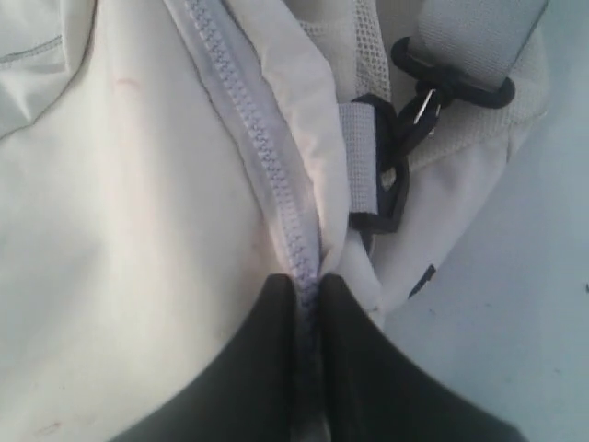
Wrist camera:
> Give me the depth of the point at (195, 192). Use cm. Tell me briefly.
Relative to the camera, the point at (195, 192) sits at a depth of 13.6 cm.
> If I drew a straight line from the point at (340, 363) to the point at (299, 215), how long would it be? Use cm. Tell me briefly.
The Euclidean distance from the point at (340, 363) to the point at (299, 215) measures 5.0 cm.
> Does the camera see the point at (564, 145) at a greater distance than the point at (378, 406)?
yes
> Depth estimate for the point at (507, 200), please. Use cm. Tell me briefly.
The point at (507, 200) lies at roughly 20.4 cm from the camera.
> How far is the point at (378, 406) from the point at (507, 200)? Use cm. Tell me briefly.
Straight-line distance, the point at (378, 406) to the point at (507, 200): 16.7 cm.
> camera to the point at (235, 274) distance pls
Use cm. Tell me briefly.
The z-distance from the camera to the point at (235, 274) is 13.4 cm.
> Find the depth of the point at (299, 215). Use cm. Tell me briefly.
The distance between the lens and the point at (299, 215) is 12.1 cm.
